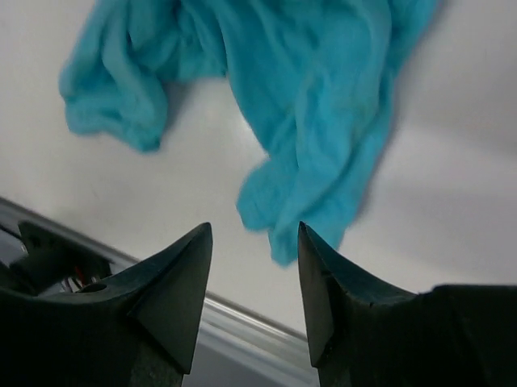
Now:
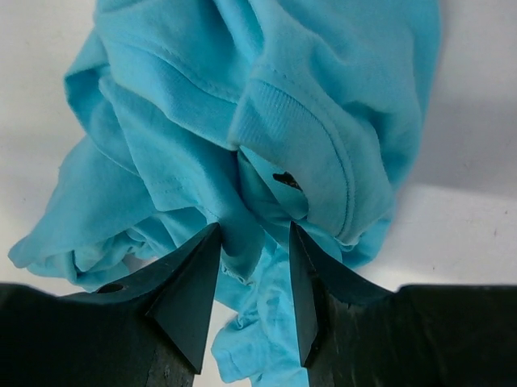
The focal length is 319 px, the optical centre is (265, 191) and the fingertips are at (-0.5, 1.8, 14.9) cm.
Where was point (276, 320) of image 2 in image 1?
[312, 126]
